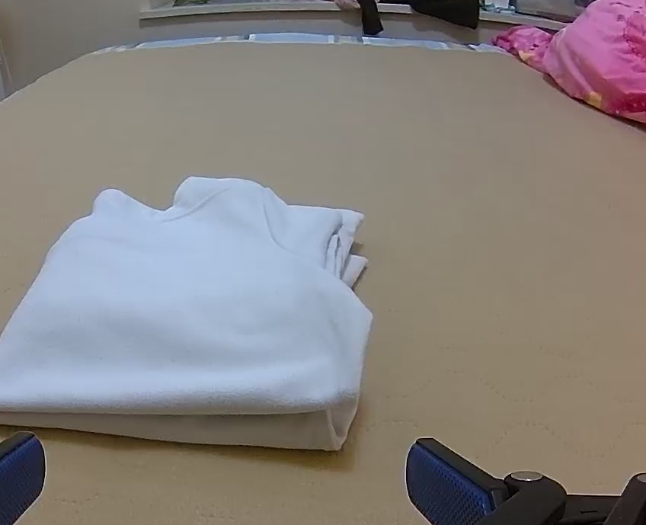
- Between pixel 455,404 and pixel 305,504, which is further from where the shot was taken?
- Pixel 455,404 lies farther out.
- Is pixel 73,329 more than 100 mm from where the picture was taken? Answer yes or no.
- Yes
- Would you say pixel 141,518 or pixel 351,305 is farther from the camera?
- Pixel 351,305 is further away.
